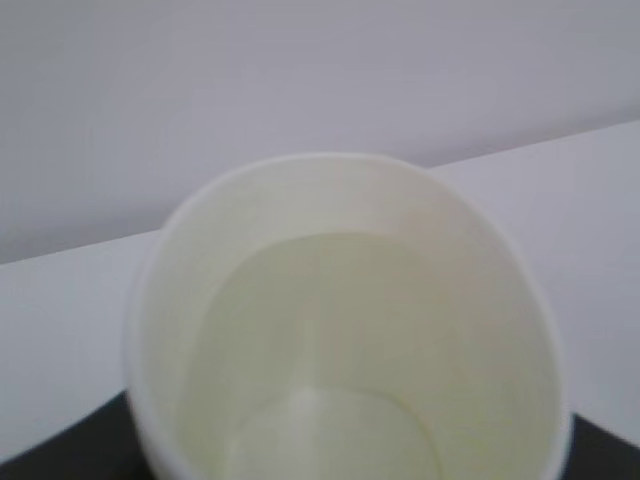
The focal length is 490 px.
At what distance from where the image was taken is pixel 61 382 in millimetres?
222

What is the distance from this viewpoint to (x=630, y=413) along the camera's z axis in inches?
8.31

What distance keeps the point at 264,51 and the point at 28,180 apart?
0.168 m

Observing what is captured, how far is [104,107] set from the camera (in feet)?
0.979

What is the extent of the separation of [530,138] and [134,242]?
0.355 m

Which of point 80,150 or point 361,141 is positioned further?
point 361,141

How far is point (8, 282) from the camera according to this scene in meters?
0.281

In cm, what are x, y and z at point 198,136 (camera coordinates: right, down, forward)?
(-8.2, -5.9, 33.2)

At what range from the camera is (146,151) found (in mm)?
325

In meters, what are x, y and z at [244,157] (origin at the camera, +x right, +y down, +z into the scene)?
(-0.054, -0.048, 0.354)

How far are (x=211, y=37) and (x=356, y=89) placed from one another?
0.109m

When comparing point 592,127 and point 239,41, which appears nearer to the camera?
point 239,41

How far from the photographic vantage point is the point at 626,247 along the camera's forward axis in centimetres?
31.4

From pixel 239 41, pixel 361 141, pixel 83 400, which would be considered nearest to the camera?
pixel 83 400

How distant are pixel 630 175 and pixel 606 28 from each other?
0.125 meters

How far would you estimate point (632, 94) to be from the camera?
47.0 cm

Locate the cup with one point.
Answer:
(350,330)

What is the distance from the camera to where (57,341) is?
0.242 meters
